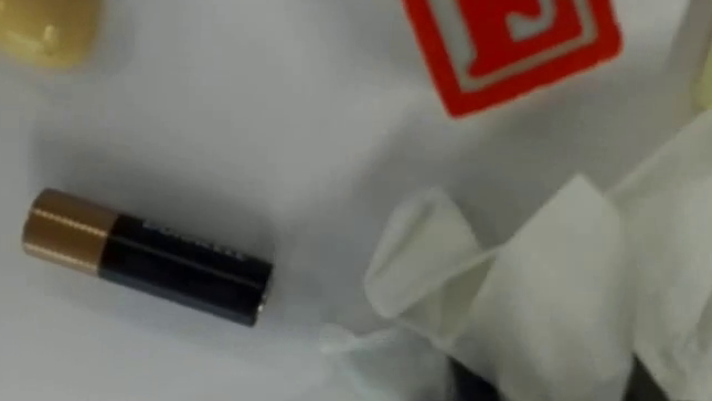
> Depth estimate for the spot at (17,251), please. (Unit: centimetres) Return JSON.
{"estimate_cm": 17.6}
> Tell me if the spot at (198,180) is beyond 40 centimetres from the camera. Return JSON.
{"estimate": false}
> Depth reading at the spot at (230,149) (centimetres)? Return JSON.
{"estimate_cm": 16.7}
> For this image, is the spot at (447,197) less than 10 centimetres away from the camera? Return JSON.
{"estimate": false}
